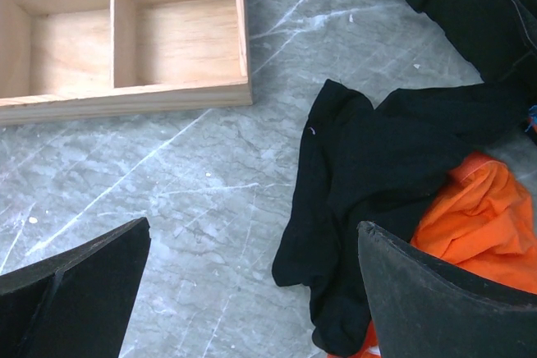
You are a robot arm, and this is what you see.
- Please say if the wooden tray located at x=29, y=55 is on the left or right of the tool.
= left
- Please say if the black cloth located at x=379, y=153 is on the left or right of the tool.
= right
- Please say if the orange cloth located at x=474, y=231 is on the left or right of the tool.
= right
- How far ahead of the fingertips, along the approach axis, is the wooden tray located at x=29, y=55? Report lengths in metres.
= 0.245
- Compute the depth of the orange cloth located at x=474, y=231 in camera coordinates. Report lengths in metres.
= 0.264
